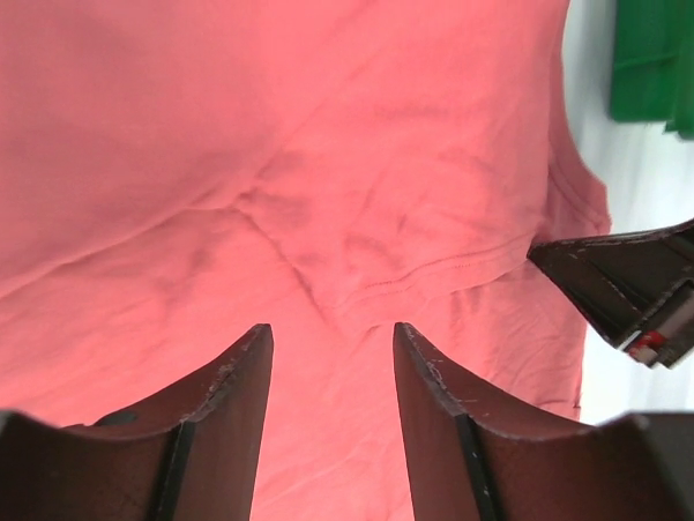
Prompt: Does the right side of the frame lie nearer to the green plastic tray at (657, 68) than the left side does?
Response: yes

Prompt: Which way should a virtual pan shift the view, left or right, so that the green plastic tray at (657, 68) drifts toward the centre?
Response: right

